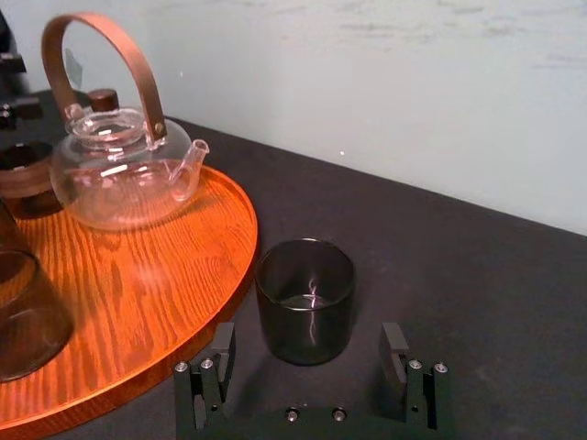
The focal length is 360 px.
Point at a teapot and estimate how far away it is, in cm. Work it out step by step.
Pixel: (125, 167)
Edges: (121, 29), (133, 227)
Size in pixels = √((133 - 121)² + (227 - 29)²) = 198 px
Physical size ≈ 17.2 cm
Distance from the camera = focal length · physical size / size in pixels = 360 · 17.2 / 198 = 31.3 cm
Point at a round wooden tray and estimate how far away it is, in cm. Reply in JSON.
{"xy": [148, 293], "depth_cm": 29.1}
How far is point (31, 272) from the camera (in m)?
0.252
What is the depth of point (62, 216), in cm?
38.4
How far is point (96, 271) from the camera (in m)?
0.314
